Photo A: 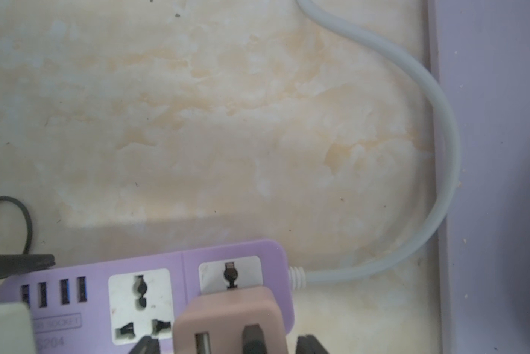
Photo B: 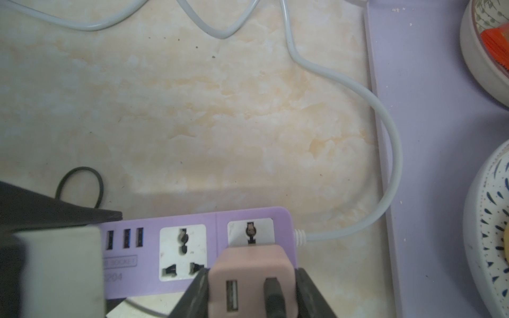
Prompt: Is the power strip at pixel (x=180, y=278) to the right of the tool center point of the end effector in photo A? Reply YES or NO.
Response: NO

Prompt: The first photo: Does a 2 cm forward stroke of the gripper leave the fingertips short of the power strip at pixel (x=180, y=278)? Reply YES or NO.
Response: YES

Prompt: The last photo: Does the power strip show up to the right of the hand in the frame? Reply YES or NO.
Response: NO

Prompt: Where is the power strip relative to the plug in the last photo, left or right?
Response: left

